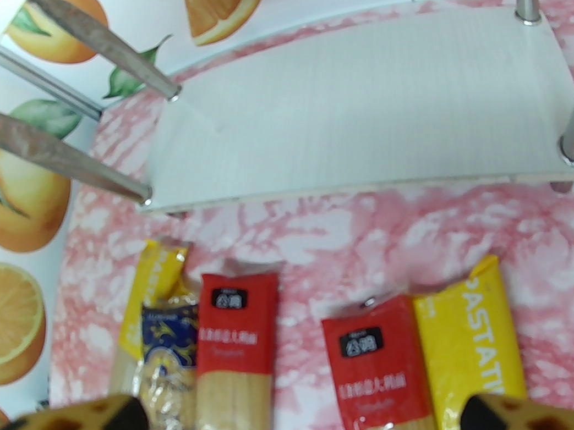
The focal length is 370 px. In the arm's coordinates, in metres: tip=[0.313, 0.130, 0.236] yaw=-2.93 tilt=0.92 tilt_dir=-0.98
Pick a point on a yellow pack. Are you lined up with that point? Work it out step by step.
Yellow pack: pixel (469, 343)
Where the gripper would land, going straight down: (425, 387)
Gap right in the image: about 0.038 m
Gap up in the image: about 0.032 m
Image right, in the arm's axes = (cos(yaw), sin(yaw)) = (cos(-2.93), sin(-2.93)) = (-0.978, -0.210)
Image up, in the arm's axes = (-sin(yaw), cos(yaw)) = (0.210, -0.978)
Move = gap right * image right + gap up * image up = 0.038 * (-0.978, -0.210) + 0.032 * (0.210, -0.978) = (-0.030, -0.039) m
New position = tip + move = (0.313, 0.130) + (-0.030, -0.039) = (0.283, 0.091) m
Length of the move = sqrt((-0.030)^2 + (-0.039)^2) = 0.049 m
Lined up (within 0.02 m)? 0.049 >= 0.02, so no
